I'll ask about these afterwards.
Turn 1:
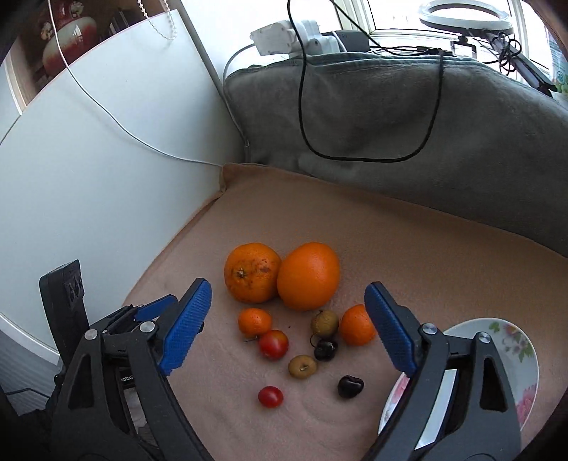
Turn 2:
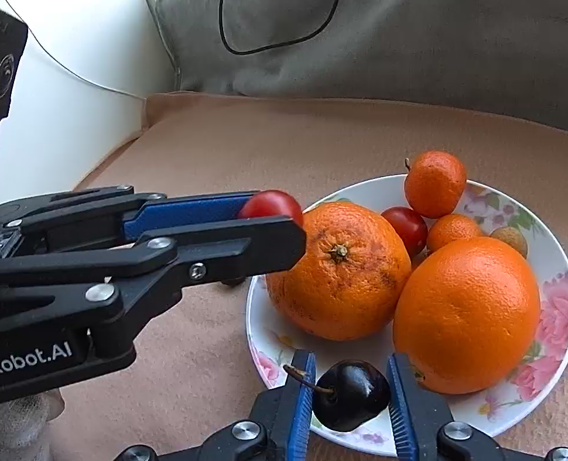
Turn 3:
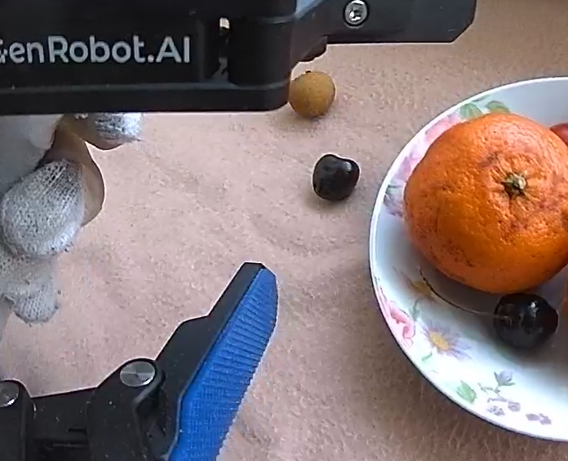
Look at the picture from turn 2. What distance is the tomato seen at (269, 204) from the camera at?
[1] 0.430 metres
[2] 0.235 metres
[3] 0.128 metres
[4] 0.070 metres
[3]
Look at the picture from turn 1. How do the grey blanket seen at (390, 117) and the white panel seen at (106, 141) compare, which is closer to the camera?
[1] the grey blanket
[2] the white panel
[1]
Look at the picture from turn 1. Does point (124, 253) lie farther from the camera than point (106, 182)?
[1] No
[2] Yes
[2]
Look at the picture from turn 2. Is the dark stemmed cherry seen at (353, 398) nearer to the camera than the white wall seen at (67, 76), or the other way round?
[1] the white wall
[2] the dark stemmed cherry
[2]
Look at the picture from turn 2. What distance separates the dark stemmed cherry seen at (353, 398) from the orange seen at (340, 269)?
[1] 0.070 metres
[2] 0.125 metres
[1]
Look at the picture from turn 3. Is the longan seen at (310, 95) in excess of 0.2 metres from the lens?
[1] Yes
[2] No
[1]
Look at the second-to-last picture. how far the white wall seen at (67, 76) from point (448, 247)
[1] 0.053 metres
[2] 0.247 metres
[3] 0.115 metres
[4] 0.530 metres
[4]
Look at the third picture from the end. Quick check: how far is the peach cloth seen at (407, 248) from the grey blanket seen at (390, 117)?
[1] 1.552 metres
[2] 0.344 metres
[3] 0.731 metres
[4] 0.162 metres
[4]
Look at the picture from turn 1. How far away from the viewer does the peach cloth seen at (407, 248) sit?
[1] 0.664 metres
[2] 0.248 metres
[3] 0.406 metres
[2]
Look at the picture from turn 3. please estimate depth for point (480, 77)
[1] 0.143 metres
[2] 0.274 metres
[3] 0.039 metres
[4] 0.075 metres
[2]
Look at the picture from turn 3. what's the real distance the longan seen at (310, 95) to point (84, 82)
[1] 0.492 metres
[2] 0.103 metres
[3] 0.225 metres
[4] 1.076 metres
[3]
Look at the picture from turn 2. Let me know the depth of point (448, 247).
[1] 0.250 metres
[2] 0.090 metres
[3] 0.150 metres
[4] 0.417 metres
[3]
